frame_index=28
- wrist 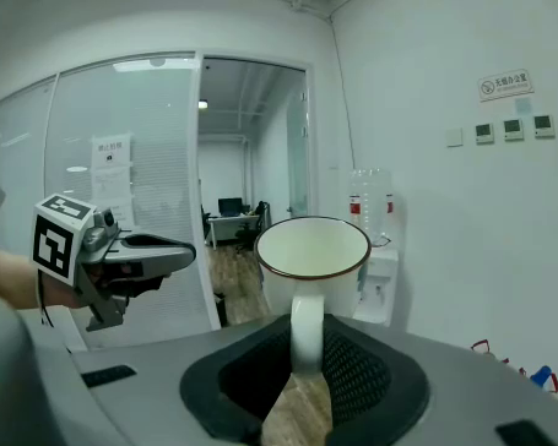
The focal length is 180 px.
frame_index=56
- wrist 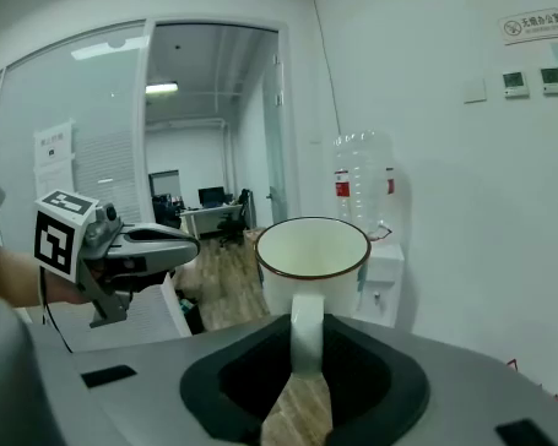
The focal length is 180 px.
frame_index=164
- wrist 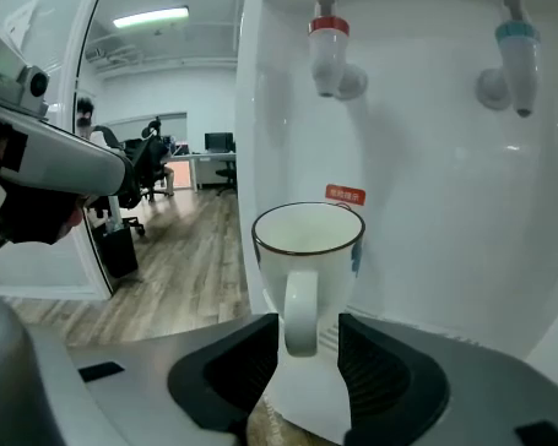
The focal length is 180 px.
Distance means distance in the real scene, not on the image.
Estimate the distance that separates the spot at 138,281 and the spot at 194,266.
33.7 centimetres.
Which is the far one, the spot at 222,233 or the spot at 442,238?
The spot at 222,233.
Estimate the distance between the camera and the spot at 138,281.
94.0 centimetres.
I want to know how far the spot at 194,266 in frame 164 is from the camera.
109.5 centimetres.
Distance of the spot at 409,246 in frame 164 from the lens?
12.2 centimetres.
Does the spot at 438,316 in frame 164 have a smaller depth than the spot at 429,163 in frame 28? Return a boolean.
True
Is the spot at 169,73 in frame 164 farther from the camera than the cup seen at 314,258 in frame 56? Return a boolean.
True
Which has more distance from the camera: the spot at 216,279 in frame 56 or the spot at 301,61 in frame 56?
The spot at 216,279 in frame 56.
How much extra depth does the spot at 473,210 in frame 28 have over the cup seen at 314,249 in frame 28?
43.9 centimetres.
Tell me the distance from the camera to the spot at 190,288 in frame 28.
132.1 centimetres.
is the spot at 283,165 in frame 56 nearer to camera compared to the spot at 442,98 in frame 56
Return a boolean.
False
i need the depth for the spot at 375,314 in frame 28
93.3 centimetres.
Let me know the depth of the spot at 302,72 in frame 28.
140.9 centimetres.
